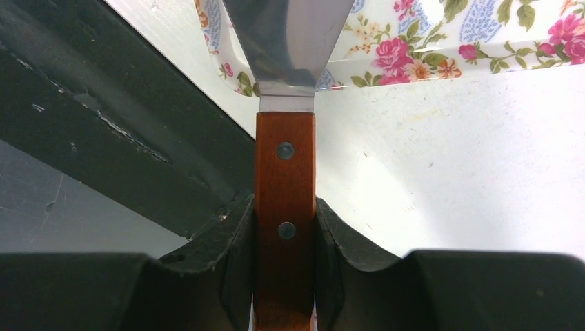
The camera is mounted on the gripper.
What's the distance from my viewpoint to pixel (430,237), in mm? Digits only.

316

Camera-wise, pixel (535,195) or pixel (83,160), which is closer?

pixel (83,160)

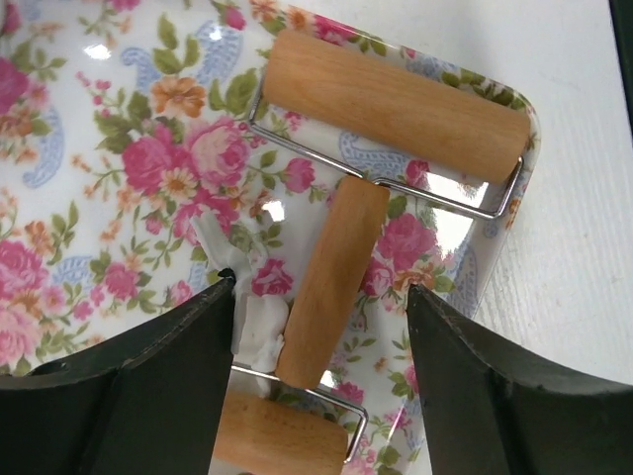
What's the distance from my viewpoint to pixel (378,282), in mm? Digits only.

196

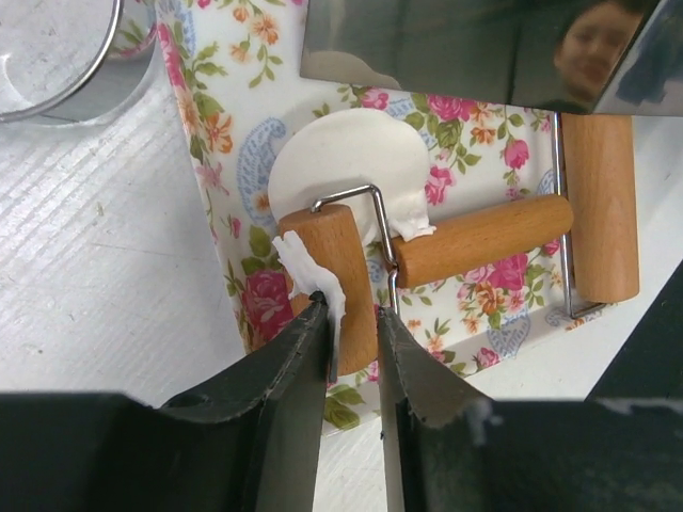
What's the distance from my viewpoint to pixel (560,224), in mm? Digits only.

211

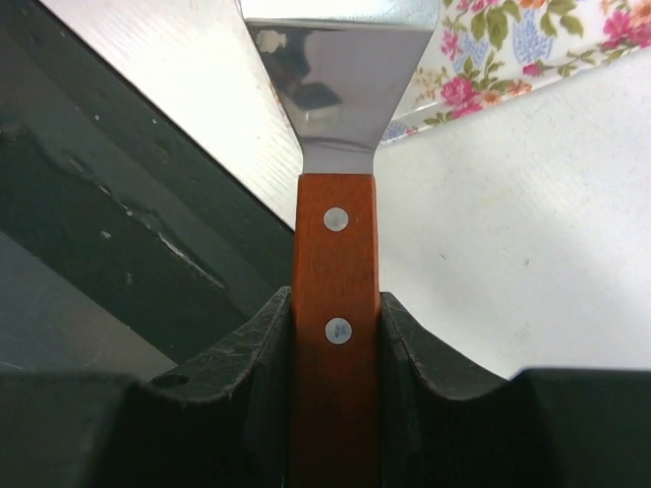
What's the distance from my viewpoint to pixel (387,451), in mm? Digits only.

95

